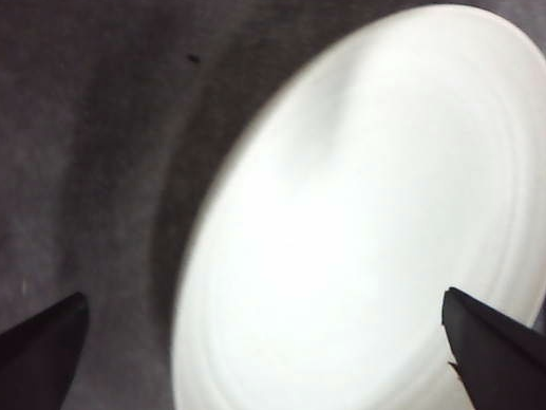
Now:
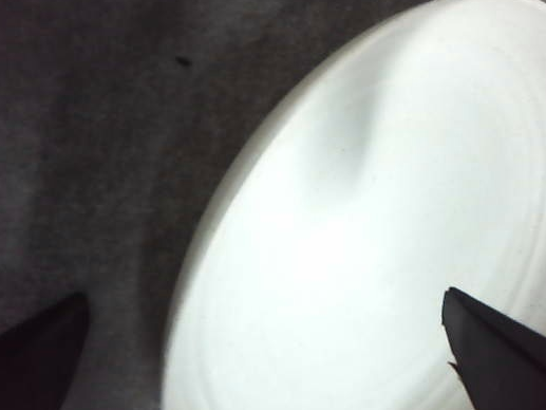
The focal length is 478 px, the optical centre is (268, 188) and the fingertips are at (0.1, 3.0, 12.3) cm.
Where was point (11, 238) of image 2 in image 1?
[46, 202]
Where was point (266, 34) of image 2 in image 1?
[264, 38]
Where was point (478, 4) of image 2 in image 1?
[440, 17]
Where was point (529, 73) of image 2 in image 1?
[494, 81]
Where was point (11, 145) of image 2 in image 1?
[50, 123]
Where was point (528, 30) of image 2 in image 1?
[489, 41]
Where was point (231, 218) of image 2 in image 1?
[224, 210]
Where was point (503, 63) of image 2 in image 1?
[468, 72]
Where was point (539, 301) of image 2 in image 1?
[514, 295]
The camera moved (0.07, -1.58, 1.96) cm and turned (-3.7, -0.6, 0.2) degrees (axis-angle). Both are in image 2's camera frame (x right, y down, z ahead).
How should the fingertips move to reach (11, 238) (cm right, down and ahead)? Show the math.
In image 1: (46, 202)
Lens distortion: small
With the camera's turn undone = (46, 202) rotated by (3.7, 0.6, -0.2) degrees = (52, 172)
Disparity in y = 172 - 238 = -66 px
Pixels from centre = 172 - 188 = -16 px
Depth = (focal length * move down - pixels from centre * move ahead) / disparity = (478 * (-1.58) - (-16) * 1.96) / (-66) = (-755.24 - (-31.36)) / (-66) = -723.88 / (-66) = 11.0 cm
Right of the camera = (x - centre x) * depth / focal length = (11 - 268) * 11.0 / 478 = -5.9 cm
Down from the camera = (y - centre y) * depth / focal length = (238 - 188) * 11.0 / 478 = 1.2 cm
Offset = (right, down, depth) - fingertips = (-5.9, 1.2, 11.0) - (0.1, 3.0, 12.3) = (-6.0, -1.8, -1.3) cm
If I closed now, would that point be between the fingertips? no
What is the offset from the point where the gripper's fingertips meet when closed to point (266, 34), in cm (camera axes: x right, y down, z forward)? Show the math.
In image 1: (264, 38)
Lens distortion: small
With the camera's turn undone = (264, 38) rotated by (3.7, 0.6, -0.2) degrees = (268, 3)
Disparity in y = 3 - 34 = -31 px
Pixels from centre = 3 - 188 = -185 px
Depth = (focal length * move down - pixels from centre * move ahead) / disparity = (478 * (-1.58) - (-185) * 1.96) / (-31) = (-755.24 - (-362.6)) / (-31) = -392.64 / (-31) = 12.7 cm
Right of the camera = (x - centre x) * depth / focal length = (266 - 268) * 12.7 / 478 = -0.1 cm
Down from the camera = (y - centre y) * depth / focal length = (34 - 188) * 12.7 / 478 = -4.1 cm
Offset = (right, down, depth) - fingertips = (-0.1, -4.1, 12.7) - (0.1, 3.0, 12.3) = (-0.2, -7.1, 0.4) cm
If I closed now, would that point be between the fingertips? no
